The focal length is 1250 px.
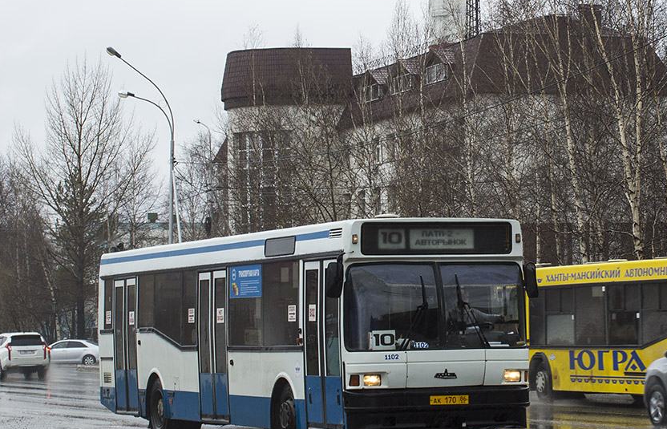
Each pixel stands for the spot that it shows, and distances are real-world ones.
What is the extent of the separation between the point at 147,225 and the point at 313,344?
66.1 metres

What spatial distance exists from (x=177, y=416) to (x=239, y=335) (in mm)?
2532

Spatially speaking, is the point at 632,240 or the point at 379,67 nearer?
the point at 632,240

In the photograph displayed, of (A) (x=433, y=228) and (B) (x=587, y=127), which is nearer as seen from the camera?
(A) (x=433, y=228)

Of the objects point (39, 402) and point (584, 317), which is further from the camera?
point (39, 402)

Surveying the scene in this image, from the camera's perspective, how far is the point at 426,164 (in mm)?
44532

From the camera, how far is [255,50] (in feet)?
191

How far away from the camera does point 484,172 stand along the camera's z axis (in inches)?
1619

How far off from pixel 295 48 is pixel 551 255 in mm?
16638

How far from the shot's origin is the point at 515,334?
47.9ft

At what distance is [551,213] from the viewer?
1564 inches

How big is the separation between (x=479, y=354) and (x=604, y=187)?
2431 cm

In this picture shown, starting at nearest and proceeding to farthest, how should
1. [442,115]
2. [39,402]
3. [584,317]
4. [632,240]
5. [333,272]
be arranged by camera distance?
1. [333,272]
2. [584,317]
3. [39,402]
4. [632,240]
5. [442,115]

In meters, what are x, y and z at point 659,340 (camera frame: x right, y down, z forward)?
(5.97, 2.30, 22.68)

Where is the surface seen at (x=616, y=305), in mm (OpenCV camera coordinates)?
(5440, 1738, 23798)

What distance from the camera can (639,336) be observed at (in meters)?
23.2

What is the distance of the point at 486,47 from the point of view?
1713 inches

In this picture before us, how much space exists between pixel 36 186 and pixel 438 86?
26989mm

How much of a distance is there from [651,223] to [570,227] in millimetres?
3532

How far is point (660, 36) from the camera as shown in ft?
118

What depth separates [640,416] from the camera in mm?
21628

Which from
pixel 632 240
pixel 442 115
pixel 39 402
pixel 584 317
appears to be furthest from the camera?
pixel 442 115

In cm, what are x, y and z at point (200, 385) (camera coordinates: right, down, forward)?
(-194, 249, 1814)
